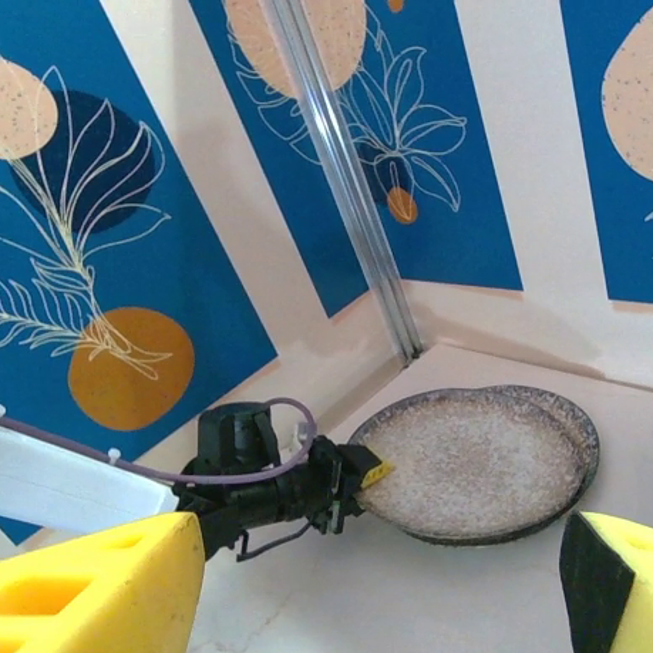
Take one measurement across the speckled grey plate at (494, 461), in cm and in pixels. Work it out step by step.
True size ≈ 23.1 cm
Edge pixels: (395, 471), (598, 459)
Size in pixels = √((598 − 395)² + (471 − 459)²) = 203 px
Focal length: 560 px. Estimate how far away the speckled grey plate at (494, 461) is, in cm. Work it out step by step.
Depth = focal length × true size / size in pixels = 560 × 23.1 / 203 = 63.7 cm
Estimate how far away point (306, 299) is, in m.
0.890
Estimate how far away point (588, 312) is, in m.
0.724
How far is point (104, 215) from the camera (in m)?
0.678
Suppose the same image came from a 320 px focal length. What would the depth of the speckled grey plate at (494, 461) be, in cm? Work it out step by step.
Depth = focal length × true size / size in pixels = 320 × 23.1 / 203 = 36.4 cm
